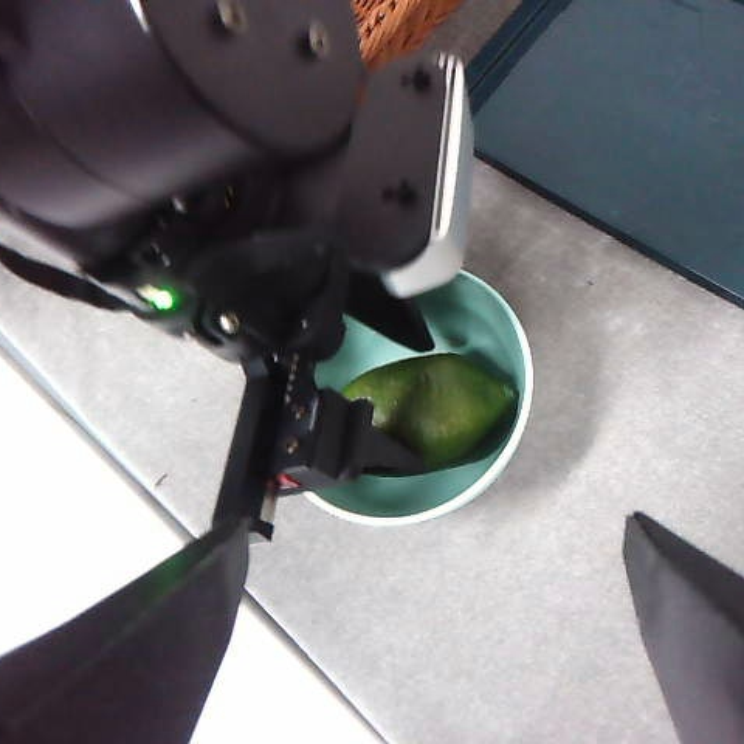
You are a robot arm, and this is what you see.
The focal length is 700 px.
Along the gripper's pointing direction, the teal bowl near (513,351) lies ahead of the fingertips by 18.3 cm.
The distance from the fingertips to the dark flat tray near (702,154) is 30.7 cm.
The camera depth at the avocado is 29.7 cm.
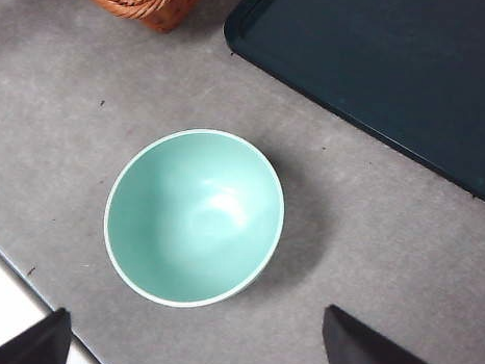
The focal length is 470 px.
Along the gripper's pointing direction, the dark tray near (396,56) lies ahead of the fingertips by 27.0 cm.
The distance from the fingertips to the teal bowl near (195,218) is 22.8 cm.
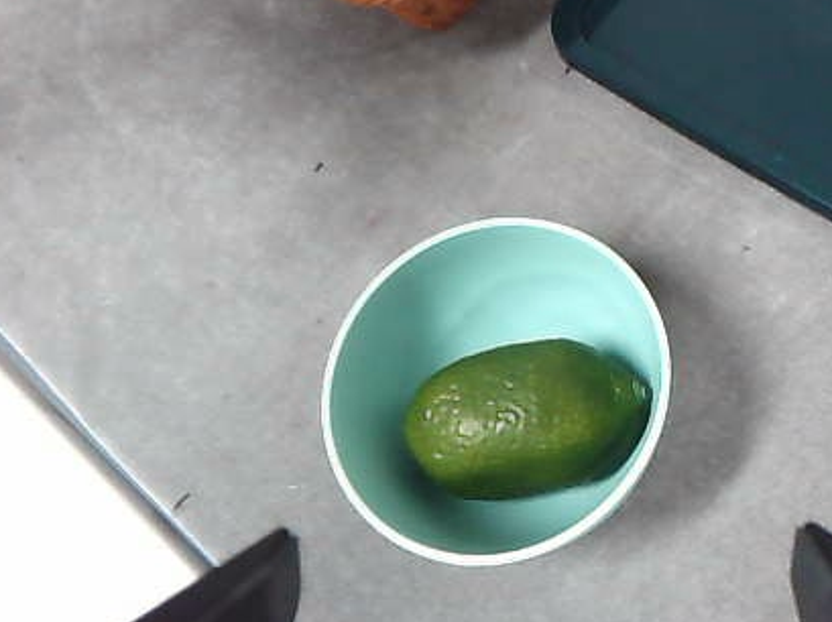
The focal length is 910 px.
Along the gripper's pointing direction, the teal bowl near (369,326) lies ahead of the fingertips by 20.0 cm.
The distance from the fingertips to the avocado is 17.6 cm.
